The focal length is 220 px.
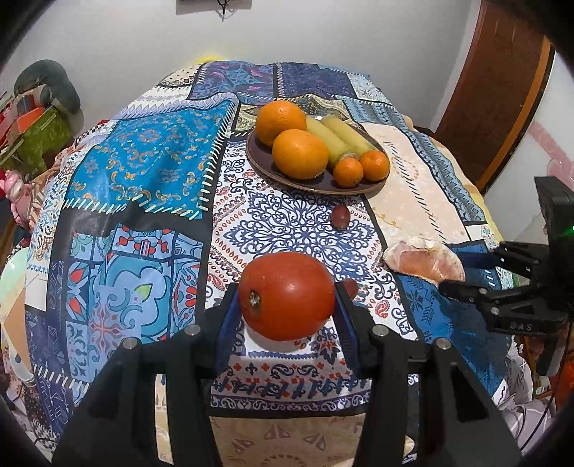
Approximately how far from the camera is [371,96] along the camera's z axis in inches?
19.23

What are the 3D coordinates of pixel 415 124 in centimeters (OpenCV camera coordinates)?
(125.9, -106.2, 172.9)

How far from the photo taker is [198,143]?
284 mm

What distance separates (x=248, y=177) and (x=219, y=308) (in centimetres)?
17.5

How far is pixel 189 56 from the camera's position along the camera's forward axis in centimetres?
85.3

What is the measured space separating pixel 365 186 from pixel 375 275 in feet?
0.359

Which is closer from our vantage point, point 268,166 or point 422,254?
point 422,254

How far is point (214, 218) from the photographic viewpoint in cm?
20.6

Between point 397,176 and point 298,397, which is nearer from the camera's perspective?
point 298,397

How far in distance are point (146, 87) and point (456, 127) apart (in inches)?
98.37

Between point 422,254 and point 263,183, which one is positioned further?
point 263,183

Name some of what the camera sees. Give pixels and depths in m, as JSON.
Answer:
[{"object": "dark plate", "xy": [258, 158], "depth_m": 0.259}, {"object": "tomato", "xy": [287, 295], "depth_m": 0.094}, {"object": "bench", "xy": [144, 172], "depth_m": 0.213}]

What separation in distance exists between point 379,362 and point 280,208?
7.09 inches

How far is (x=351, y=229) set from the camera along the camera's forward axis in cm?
21.8

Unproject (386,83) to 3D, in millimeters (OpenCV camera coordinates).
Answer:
(765, -1154, 1307)

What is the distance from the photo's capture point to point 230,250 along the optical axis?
0.191 meters

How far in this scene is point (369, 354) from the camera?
0.067 m

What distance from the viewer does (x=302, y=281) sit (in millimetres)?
98
